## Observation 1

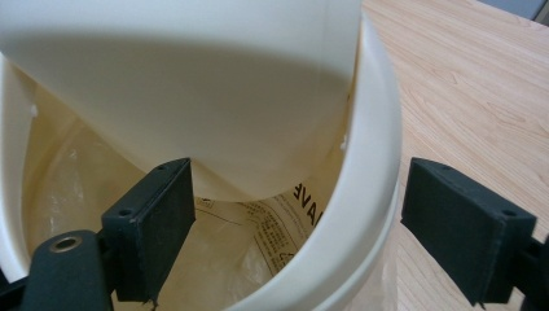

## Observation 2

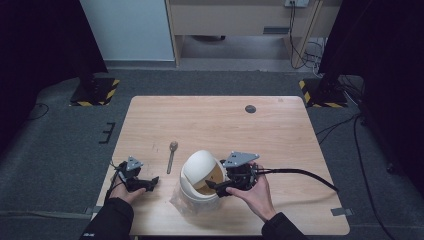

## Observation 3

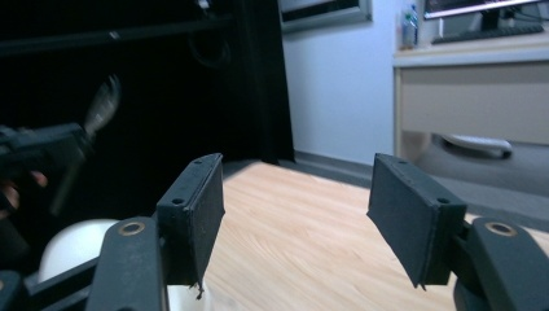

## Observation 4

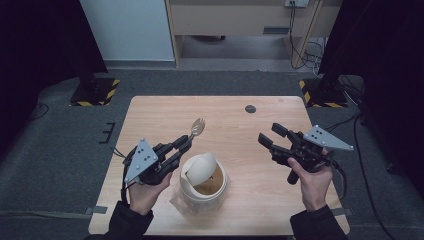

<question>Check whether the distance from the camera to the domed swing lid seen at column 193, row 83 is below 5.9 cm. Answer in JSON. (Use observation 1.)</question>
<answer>{"answer": false}</answer>
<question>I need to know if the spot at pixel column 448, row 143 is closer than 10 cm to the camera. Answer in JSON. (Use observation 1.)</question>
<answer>{"answer": false}</answer>
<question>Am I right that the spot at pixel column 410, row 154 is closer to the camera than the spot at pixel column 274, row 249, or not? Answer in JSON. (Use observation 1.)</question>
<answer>{"answer": false}</answer>
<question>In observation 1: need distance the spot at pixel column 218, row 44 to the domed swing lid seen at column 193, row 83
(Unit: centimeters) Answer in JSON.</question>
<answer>{"answer_cm": 1.8}</answer>
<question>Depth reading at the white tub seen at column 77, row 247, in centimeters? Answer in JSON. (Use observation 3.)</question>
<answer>{"answer_cm": 21.3}</answer>
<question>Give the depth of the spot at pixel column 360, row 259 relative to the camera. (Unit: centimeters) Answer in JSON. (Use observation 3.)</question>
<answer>{"answer_cm": 42.7}</answer>
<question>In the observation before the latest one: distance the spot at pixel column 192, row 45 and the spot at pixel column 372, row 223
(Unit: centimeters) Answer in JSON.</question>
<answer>{"answer_cm": 133.8}</answer>
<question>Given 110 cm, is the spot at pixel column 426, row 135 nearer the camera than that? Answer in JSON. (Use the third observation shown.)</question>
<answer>{"answer": false}</answer>
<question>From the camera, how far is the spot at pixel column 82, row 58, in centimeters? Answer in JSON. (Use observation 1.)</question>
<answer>{"answer_cm": 9.4}</answer>
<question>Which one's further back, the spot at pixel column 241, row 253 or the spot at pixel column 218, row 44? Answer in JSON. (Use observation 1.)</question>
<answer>{"answer": "spot at pixel column 241, row 253"}</answer>
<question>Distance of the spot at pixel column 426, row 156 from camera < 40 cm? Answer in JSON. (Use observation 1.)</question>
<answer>{"answer": true}</answer>
